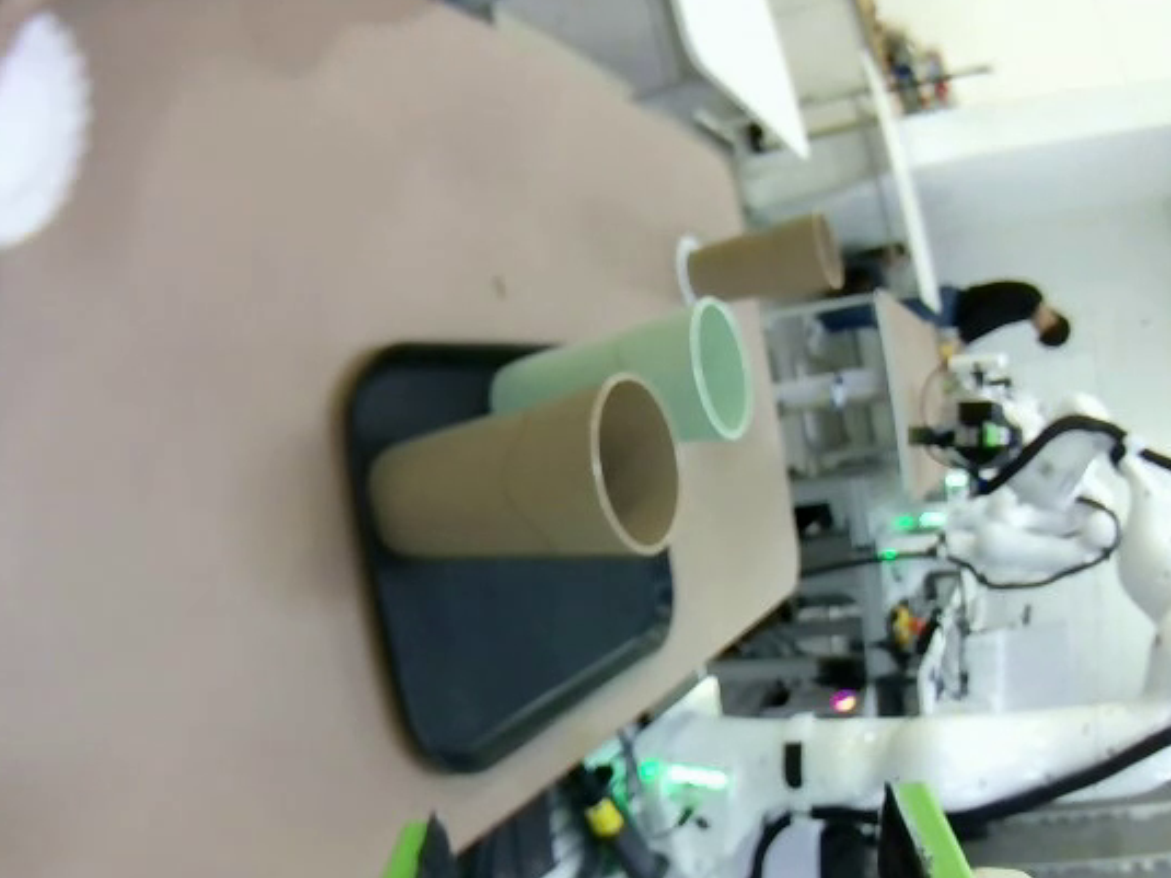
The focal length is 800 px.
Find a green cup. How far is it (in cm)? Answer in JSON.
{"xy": [686, 353], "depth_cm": 44.7}
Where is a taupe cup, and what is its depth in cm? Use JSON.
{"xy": [574, 474], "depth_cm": 34.8}
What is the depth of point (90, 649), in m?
0.287
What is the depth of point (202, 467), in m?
0.345
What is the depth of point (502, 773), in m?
0.508
